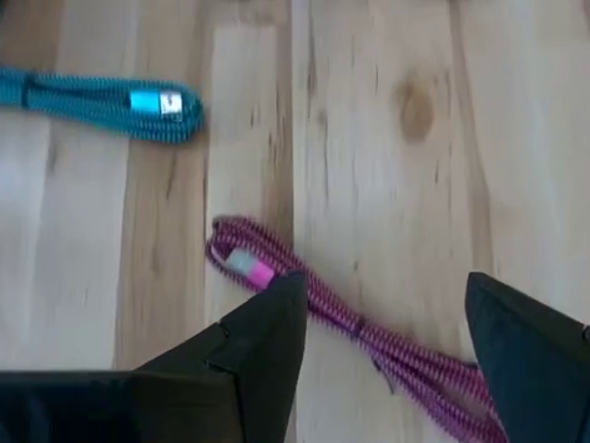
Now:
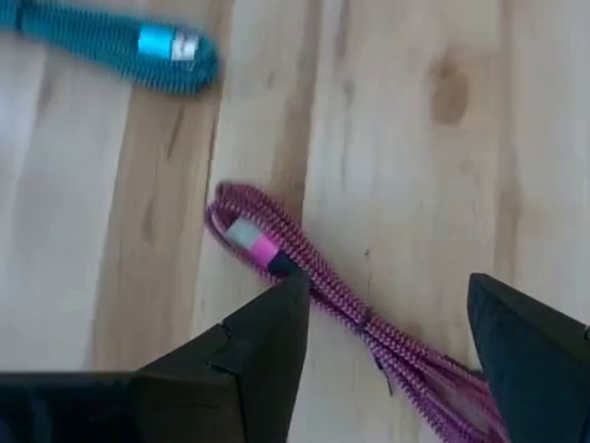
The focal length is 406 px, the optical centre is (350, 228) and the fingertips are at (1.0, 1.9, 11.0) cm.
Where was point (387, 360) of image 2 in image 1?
[383, 361]
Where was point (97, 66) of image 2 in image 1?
[97, 127]
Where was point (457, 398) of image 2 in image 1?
[453, 390]
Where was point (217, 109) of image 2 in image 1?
[207, 152]
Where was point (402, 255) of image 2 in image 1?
[388, 264]
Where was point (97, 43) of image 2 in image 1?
[94, 106]
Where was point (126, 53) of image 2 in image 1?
[121, 112]
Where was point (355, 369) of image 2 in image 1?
[354, 374]
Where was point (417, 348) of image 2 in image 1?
[410, 348]
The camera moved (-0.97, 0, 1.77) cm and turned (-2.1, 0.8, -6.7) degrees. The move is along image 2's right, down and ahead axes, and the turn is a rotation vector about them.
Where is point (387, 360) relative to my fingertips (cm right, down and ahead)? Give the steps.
In image 1: (383, 361)
Lens distortion: small
Corrected for the turn = (383, 361) rotated by (2.1, -0.8, 6.7) degrees = (362, 347)
Shift in x = 362 - 387 = -25 px
Pixels from centre = 362 - 350 = 12 px
Depth = (focal length × move right - pixels from centre × move ahead) / shift = (406 × (-0.97) - 12 × 1.77) / (-25) = (-393.82 - 21.24) / (-25) = -415.06 / (-25) = 16.6 cm
Right of the camera = (x - centre x) × depth / focal length = (387 - 350) × 16.6 / 406 = 1.5 cm
Down from the camera = (y - centre y) × depth / focal length = (360 - 228) × 16.6 / 406 = 5.4 cm
From the fingertips = (right, down, depth) - fingertips = (1.5, 5.4, 16.6) - (1.0, 1.9, 11.0) = (0.5, 3.5, 5.6) cm
Between the fingers? no
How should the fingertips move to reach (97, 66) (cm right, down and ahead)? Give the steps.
In image 1: (97, 127)
Lens distortion: small
Corrected for the turn = (97, 127) rotated by (2.1, -0.8, 6.7) degrees = (101, 80)
Shift in y = 80 - 66 = 14 px
Pixels from centre = 80 - 228 = -148 px
Depth = (focal length × move down - pixels from centre × move ahead) / shift = (406 × 0 - (-148) × 1.77) / 14 = (0 - (-261.96)) / 14 = 261.96 / 14 = 18.7 cm
Right of the camera ≈ -11.8 cm
Down from the camera ≈ -7.5 cm
From the fingertips = (right, down, depth) - fingertips = (-11.8, -7.5, 18.7) - (1.0, 1.9, 11.0) = (-12.8, -9.4, 7.7) cm
Between the fingers? no
